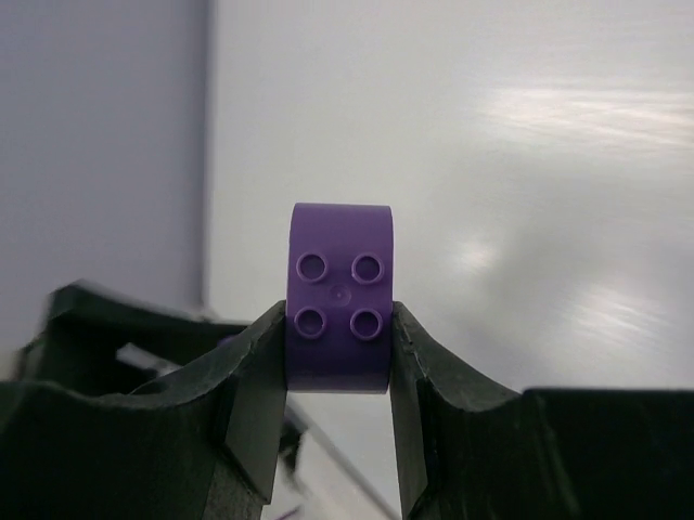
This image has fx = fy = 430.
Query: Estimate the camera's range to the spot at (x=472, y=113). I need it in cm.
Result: 32.5
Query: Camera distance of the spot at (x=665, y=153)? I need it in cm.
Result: 23.4
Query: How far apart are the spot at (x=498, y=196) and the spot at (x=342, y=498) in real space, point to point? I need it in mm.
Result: 425
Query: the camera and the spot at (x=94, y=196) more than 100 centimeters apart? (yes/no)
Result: No.
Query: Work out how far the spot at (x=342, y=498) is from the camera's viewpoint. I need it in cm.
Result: 52.9
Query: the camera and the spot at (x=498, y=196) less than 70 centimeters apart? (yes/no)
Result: Yes.
